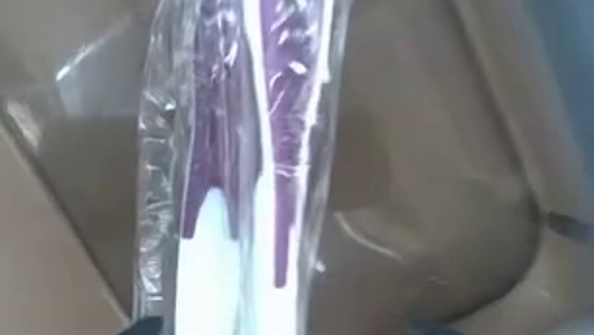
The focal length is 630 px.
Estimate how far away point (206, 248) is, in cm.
13.9
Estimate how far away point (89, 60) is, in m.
0.17
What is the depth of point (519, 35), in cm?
16.1
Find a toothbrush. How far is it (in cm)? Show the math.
Location: (207, 264)
Edge pixels: (185, 187), (237, 189)
Size in pixels = √((237 − 185)² + (189 − 187)²) = 52 px
True size ≈ 1.2 cm
Depth = focal length × true size / size in pixels = 630 × 1.2 / 52 = 14.5 cm
